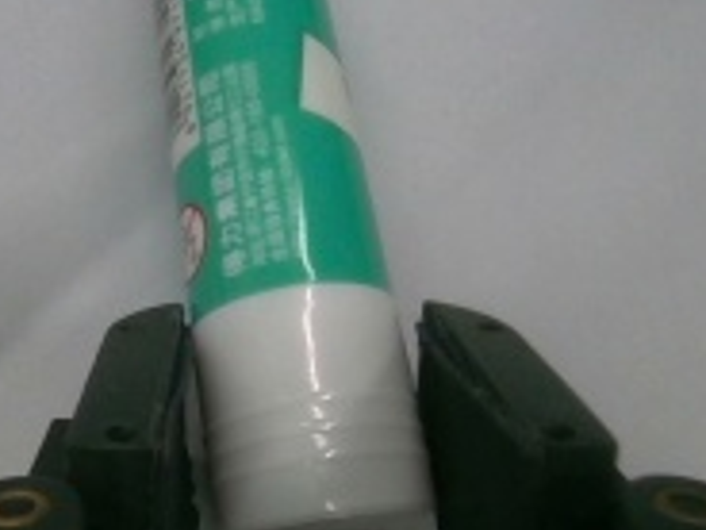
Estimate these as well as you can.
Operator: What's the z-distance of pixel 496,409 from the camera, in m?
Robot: 0.077 m
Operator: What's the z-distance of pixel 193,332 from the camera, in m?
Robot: 0.091 m
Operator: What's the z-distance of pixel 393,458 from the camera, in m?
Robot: 0.084 m
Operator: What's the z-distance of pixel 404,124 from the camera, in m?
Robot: 0.136 m
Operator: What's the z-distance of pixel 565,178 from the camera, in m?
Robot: 0.138 m
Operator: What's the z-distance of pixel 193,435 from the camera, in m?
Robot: 0.095 m
